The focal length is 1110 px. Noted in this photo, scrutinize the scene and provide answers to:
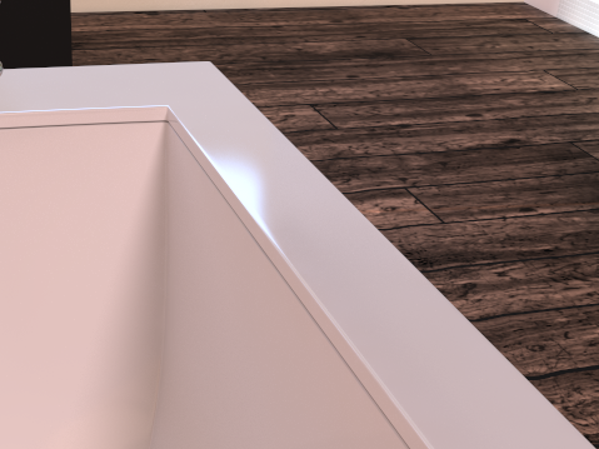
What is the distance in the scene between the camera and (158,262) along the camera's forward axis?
44.7 inches

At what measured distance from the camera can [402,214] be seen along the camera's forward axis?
8.35ft

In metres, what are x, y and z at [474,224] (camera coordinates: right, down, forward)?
(0.40, 0.00, 2.52)

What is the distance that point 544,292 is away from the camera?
224 centimetres

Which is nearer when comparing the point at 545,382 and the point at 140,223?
the point at 140,223

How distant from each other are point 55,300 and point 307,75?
2.44 metres

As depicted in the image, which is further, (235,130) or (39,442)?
(39,442)

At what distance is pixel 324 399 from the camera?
749 mm

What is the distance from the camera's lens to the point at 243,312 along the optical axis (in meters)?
0.91

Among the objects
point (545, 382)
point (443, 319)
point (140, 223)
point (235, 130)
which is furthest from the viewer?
point (545, 382)

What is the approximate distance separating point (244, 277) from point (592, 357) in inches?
50.5

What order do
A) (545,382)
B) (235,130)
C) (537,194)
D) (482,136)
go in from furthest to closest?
(482,136), (537,194), (545,382), (235,130)

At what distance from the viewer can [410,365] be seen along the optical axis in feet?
2.24

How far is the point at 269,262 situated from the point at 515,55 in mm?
3176

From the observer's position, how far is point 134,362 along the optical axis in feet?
3.78

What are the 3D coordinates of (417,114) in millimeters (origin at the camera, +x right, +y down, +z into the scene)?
(337, -315, 3205)

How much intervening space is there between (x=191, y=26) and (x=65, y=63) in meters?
1.07

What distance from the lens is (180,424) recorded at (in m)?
1.10

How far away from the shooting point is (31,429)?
113 centimetres

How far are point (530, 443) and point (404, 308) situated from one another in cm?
16

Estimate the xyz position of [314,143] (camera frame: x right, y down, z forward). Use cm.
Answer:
(4, -21, 293)

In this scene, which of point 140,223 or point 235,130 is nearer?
point 235,130

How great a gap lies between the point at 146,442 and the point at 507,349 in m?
1.02
